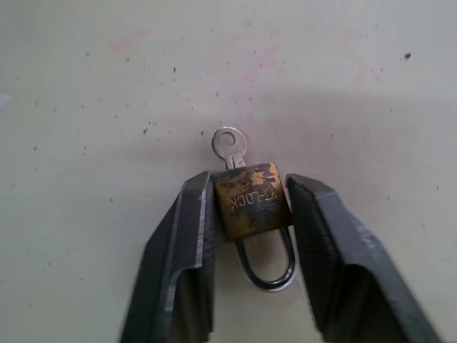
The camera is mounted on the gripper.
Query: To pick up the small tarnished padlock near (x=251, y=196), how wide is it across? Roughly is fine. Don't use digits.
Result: two centimetres
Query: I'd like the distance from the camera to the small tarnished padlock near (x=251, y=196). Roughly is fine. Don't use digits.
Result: nine centimetres
